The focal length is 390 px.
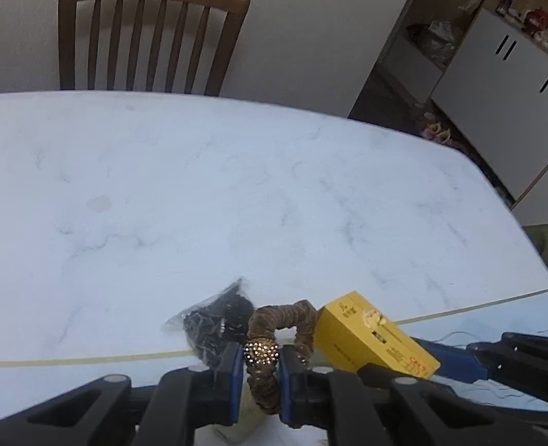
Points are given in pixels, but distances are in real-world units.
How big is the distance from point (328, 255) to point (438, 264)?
0.131 m

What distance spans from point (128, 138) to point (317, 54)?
0.949 m

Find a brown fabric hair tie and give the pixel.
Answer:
(272,339)

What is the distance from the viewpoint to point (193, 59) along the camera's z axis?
914mm

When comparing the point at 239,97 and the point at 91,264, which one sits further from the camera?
the point at 239,97

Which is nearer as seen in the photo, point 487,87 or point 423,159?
point 423,159

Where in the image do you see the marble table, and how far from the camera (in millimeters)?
(169, 199), 311 millimeters

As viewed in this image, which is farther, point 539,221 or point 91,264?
point 539,221

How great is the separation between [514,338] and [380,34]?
3.891ft

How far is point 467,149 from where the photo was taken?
221.9 cm

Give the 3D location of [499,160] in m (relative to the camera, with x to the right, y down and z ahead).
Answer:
(1.307, -0.394, 1.954)

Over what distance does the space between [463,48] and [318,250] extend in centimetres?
242.7

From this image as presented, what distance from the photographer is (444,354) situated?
7.57 inches

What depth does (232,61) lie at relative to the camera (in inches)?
42.28

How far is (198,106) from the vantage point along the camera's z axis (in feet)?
1.360

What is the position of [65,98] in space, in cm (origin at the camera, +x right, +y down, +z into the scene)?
(-22.4, -14.1, 36.1)

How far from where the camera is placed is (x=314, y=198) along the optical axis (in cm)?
37.1

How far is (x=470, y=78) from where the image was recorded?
208.0 centimetres

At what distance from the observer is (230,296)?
233 mm
